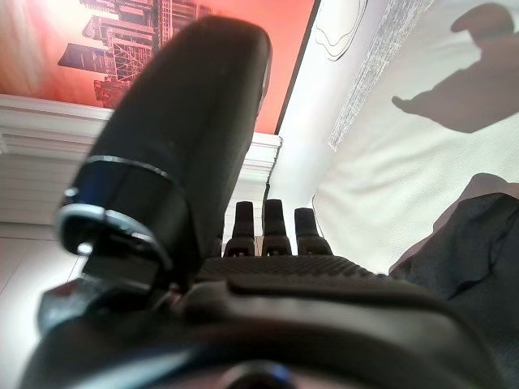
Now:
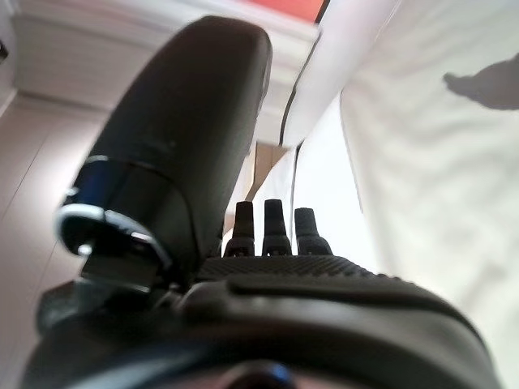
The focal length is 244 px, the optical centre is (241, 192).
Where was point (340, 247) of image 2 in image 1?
hidden
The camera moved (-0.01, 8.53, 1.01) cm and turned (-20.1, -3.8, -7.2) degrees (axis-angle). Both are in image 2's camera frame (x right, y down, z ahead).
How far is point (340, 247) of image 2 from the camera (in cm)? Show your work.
Match in image 1: hidden, so can't triangulate
Depth ≈ 56.2 cm
